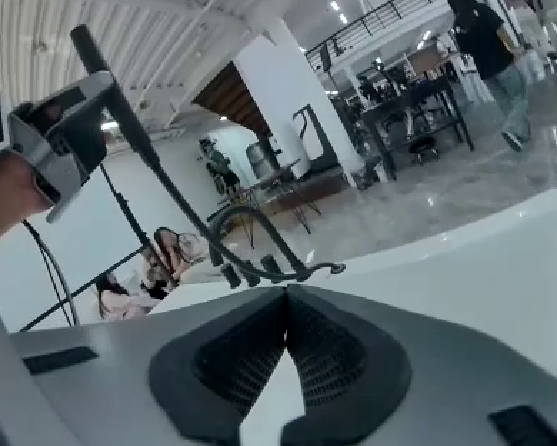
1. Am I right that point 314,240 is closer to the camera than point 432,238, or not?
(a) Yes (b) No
b
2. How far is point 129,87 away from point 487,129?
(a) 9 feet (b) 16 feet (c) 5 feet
b
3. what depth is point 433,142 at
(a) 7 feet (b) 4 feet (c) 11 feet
a
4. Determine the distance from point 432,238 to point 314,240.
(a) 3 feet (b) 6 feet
b
